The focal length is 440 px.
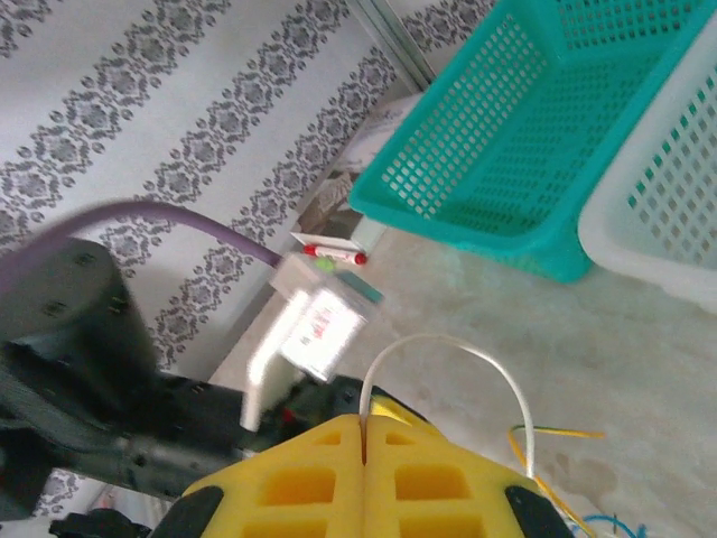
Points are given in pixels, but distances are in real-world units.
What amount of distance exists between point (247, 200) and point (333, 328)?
57.2 cm

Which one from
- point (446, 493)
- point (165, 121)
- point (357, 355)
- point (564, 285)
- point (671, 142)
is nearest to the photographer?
point (446, 493)

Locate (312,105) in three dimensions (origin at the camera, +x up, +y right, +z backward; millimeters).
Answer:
(277, -77, -727)

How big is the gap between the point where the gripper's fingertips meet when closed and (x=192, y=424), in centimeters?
13.3

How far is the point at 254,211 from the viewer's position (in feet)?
2.362

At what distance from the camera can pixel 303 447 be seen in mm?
76

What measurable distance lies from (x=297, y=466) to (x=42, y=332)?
4.82 inches

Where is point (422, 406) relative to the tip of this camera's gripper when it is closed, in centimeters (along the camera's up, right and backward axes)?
(-8.1, 5.6, -29.4)

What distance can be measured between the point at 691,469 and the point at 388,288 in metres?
0.324

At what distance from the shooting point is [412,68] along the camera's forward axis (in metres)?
0.782

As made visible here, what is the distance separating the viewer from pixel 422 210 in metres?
0.505

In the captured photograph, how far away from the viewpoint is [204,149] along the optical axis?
2.162 ft

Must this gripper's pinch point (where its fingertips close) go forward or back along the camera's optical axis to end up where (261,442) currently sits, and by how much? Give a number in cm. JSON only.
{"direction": "forward", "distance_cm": 9.2}

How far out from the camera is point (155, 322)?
680mm

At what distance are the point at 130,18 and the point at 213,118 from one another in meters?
0.156

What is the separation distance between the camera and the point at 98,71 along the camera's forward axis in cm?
56.9

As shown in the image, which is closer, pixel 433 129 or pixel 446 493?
pixel 446 493

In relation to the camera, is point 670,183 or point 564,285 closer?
point 670,183

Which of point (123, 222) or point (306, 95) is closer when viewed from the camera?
point (123, 222)

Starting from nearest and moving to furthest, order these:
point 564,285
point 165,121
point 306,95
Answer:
point 564,285 < point 165,121 < point 306,95

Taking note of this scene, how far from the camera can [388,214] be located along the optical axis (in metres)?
0.404

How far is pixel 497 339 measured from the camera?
37.7 centimetres

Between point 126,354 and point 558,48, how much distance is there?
22.48 inches

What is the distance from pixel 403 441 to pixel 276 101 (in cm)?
70.0

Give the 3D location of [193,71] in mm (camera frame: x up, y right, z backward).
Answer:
(290, -237, -626)

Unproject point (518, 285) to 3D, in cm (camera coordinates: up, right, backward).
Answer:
(-1.0, 14.3, -39.5)

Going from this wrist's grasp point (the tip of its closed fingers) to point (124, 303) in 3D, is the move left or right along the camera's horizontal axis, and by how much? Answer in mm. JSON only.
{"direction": "left", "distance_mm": 92}
